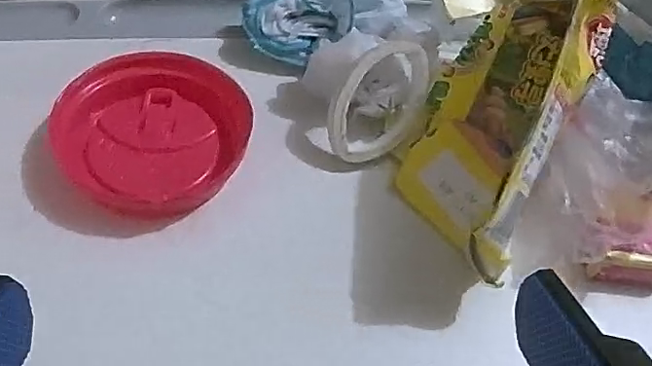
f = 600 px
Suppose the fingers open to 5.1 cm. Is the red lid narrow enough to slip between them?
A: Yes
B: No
B
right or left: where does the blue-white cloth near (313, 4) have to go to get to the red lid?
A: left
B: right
A
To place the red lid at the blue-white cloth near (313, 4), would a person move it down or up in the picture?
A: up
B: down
A
